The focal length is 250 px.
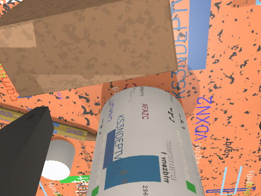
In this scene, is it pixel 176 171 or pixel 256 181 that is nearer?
pixel 176 171

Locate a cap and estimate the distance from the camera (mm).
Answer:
(59, 160), 221 mm

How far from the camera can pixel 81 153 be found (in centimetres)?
25.1

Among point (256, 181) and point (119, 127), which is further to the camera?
point (256, 181)

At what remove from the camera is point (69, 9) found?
8.4 centimetres

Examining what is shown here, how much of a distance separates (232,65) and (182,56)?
1.57 inches

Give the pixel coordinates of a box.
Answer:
(86, 32)

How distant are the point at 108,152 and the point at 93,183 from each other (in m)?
0.019

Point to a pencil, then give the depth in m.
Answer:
[15,114], 0.211 m

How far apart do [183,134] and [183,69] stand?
0.052 meters

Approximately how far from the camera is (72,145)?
242 mm

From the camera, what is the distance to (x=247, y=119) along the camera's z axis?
0.722ft

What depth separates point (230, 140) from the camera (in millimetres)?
236

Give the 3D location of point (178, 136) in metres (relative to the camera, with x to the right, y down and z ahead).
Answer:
(0.032, 0.025, 0.161)

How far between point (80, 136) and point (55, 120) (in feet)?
0.091

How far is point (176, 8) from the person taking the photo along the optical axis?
0.162 meters

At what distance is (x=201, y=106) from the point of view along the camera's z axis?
0.212m

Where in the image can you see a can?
[144, 155]

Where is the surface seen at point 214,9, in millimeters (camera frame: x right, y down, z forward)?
(57, -59, 162)

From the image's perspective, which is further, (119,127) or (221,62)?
(221,62)

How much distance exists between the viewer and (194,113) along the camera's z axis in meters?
0.216
